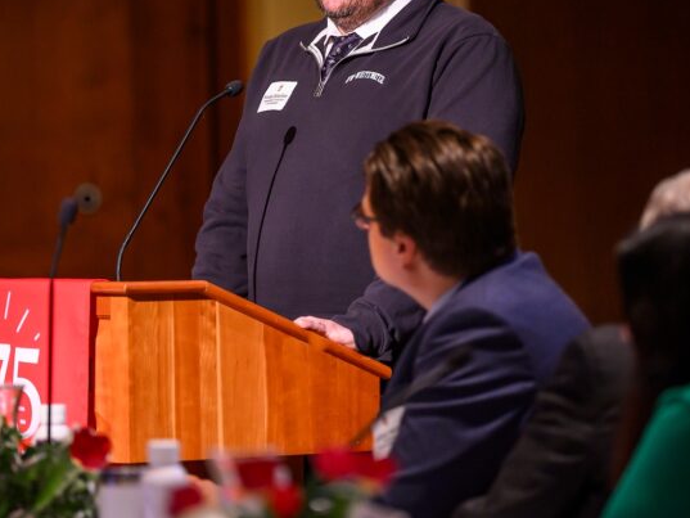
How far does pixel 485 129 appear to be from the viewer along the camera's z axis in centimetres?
715

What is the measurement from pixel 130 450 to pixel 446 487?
73cm

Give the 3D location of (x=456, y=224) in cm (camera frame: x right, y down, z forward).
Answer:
(16, -5, 525)

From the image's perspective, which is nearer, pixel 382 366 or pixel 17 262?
pixel 382 366

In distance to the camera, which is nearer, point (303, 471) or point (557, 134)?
point (303, 471)

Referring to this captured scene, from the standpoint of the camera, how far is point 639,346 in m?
4.14

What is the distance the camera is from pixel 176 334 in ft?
18.8

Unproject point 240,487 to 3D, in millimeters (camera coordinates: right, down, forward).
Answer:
(-104, 228, 3694)

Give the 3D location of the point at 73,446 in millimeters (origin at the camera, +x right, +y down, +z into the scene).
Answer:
(-374, 258, 5104)

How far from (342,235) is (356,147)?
0.59 feet

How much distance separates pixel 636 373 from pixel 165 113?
9.13m

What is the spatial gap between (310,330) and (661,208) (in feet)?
3.25

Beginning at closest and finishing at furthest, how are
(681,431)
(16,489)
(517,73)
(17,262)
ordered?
1. (681,431)
2. (16,489)
3. (517,73)
4. (17,262)

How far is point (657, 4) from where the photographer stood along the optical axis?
13.7m

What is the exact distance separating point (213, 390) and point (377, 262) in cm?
51

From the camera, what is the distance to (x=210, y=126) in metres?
13.3

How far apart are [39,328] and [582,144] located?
7930 millimetres

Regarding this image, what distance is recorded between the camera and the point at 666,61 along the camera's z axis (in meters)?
13.7

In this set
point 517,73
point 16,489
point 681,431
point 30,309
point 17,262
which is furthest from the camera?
point 17,262

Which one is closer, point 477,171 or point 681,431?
point 681,431

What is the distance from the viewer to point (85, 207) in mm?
5309

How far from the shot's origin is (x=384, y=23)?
301 inches

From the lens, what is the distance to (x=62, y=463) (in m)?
4.99
